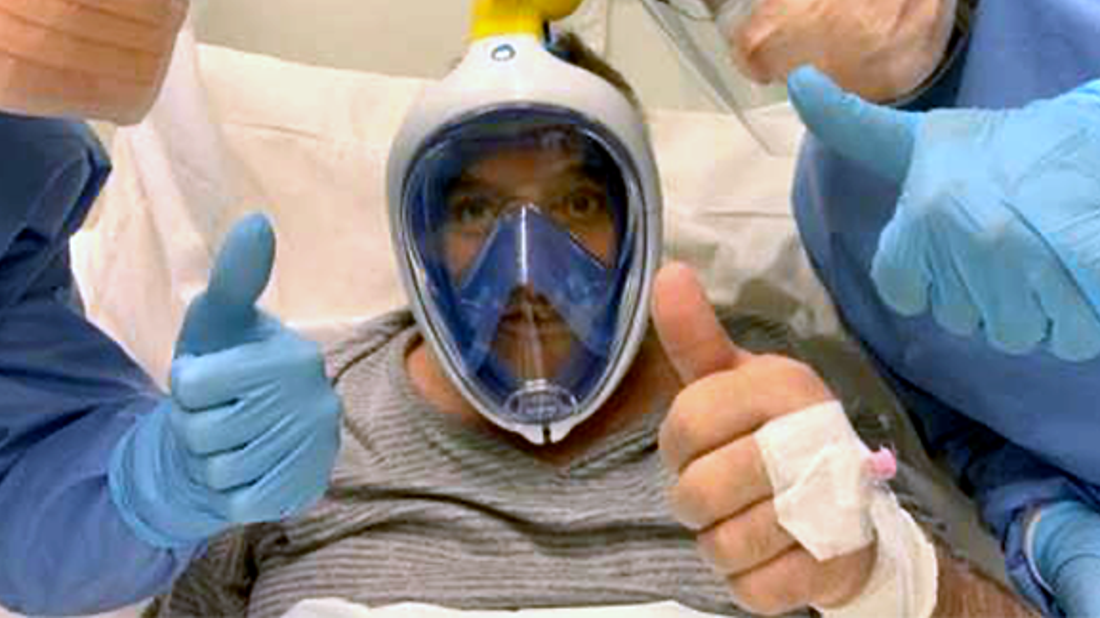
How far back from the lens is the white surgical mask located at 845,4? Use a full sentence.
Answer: Looking through the camera, the white surgical mask located at 845,4 is about 1.2 m away.
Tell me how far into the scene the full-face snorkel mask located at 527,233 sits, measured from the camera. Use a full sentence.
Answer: In camera coordinates, the full-face snorkel mask located at 527,233 has a depth of 1.3 m.
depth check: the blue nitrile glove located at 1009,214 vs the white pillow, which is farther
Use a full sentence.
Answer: Seen from the camera, of the blue nitrile glove located at 1009,214 and the white pillow the further one is the white pillow.
